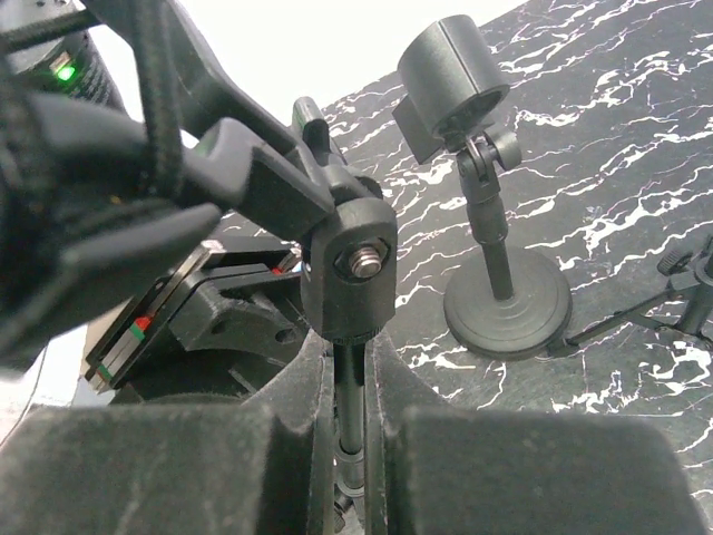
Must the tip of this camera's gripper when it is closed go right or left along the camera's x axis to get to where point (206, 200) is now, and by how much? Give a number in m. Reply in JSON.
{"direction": "left", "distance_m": 0.023}

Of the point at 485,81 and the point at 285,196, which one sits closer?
the point at 285,196

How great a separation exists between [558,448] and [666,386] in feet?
1.189

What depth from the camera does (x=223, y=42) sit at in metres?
0.617

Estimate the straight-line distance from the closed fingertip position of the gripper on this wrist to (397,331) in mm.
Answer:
279

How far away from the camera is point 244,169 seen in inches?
2.95

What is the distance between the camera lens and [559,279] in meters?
0.374

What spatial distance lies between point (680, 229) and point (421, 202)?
0.244 meters

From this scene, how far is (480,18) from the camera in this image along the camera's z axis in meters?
0.646

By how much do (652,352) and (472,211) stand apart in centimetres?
18.8

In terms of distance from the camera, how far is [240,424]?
3.3cm

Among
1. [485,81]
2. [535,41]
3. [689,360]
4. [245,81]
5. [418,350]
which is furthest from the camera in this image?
[245,81]

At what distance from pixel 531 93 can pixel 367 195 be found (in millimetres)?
511

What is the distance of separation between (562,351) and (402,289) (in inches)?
6.29

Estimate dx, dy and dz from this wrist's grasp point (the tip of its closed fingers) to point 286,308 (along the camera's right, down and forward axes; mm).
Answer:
(-32, -3, 58)

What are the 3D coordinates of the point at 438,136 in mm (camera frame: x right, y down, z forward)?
(43, -72, 232)

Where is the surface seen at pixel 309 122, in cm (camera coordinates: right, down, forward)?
(-1.1, -3.6, 10.4)

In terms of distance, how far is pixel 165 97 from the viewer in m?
0.062

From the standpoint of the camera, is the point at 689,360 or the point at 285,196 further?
the point at 689,360

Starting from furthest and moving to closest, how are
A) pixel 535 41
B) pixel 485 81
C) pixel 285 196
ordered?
1. pixel 535 41
2. pixel 485 81
3. pixel 285 196

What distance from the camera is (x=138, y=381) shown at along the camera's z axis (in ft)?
0.548

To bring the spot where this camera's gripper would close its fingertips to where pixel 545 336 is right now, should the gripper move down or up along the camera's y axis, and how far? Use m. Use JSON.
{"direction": "down", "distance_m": 0.033}

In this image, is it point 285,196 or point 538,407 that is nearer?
point 285,196

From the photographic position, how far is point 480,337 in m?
0.374

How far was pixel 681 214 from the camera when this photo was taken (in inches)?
14.98

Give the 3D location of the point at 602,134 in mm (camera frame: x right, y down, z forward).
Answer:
(258, -145, 456)

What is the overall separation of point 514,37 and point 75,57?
0.595 metres
